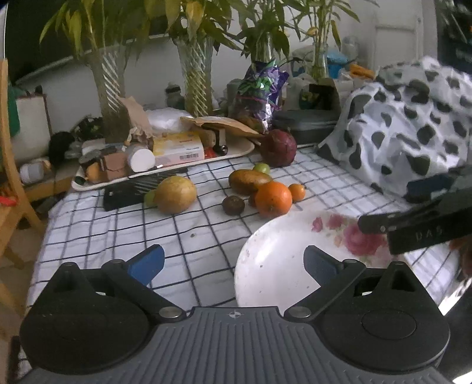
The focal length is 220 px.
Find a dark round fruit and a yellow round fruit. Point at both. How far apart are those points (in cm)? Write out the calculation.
Dark round fruit: at (233, 204), depth ≈ 31.7 cm
Yellow round fruit: at (175, 194), depth ≈ 30.1 cm
Difference across the image ≈ 8.3 cm
Depth difference = 31.7 − 30.1 = 1.6 cm
Distance = √(difference across the image² + depth difference²) = √(8.3² + 1.6²) = 8.5 cm
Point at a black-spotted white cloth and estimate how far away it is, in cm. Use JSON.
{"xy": [407, 130], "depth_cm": 41.5}
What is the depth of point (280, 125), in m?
0.51
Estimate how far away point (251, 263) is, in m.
0.22
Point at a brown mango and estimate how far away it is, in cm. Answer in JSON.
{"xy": [248, 181], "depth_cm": 34.6}
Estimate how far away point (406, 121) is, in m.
0.42
